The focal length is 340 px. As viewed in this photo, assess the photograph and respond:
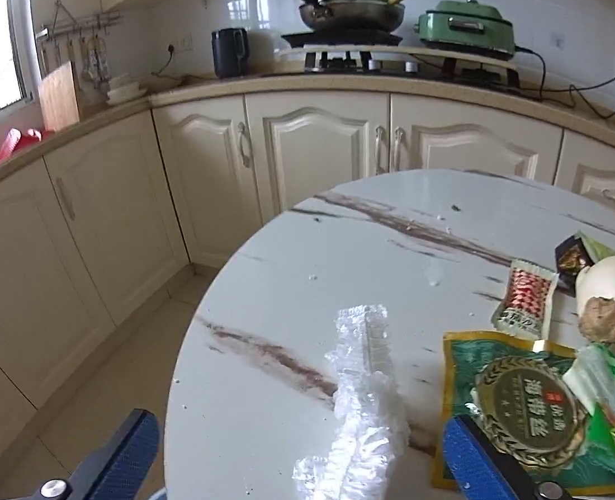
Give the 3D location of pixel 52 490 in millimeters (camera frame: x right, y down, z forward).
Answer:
(-65, 56, 56)

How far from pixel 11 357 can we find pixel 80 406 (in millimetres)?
322

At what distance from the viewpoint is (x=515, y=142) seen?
684 millimetres

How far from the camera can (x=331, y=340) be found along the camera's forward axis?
260 millimetres

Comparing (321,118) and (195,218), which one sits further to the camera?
(195,218)

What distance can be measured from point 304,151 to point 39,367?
95.4 centimetres

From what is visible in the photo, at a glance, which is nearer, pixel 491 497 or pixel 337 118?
pixel 491 497

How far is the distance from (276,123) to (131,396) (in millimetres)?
950

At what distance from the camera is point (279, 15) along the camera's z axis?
1275 millimetres

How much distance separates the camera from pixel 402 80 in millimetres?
739

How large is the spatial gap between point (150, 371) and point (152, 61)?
1.529m

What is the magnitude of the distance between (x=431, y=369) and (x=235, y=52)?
1460 millimetres

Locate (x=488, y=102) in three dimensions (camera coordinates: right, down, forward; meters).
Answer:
(0.394, -0.347, 0.673)

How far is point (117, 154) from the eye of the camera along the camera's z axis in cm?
96.0

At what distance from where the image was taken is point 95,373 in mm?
979

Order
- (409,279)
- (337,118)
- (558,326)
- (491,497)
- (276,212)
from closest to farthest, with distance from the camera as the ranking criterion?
(491,497) < (558,326) < (409,279) < (337,118) < (276,212)

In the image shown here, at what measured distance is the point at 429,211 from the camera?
44.4 cm

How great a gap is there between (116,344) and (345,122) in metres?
0.980

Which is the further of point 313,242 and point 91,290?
point 91,290

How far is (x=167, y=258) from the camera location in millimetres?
1228

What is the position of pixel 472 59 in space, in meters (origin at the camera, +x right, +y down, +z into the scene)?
(0.401, -0.495, 0.730)

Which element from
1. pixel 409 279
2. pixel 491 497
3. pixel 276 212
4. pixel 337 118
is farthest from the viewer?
pixel 276 212

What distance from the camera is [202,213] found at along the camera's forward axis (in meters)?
1.223
